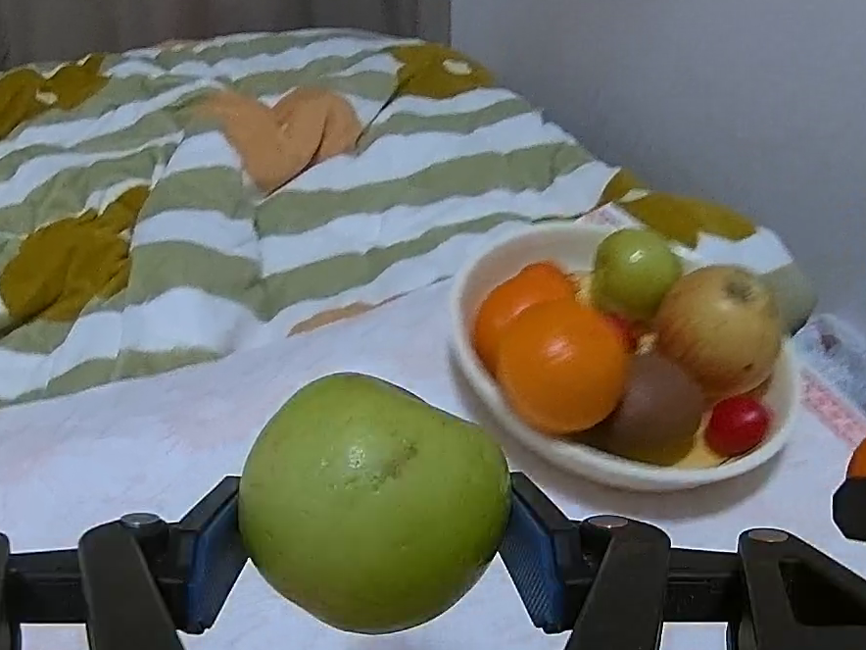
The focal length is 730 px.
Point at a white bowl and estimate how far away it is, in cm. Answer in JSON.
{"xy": [568, 241], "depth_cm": 44.0}
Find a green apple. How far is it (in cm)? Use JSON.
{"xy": [372, 498], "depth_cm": 11.8}
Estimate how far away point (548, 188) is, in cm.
89.2
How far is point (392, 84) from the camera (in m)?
1.069
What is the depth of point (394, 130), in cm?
97.1
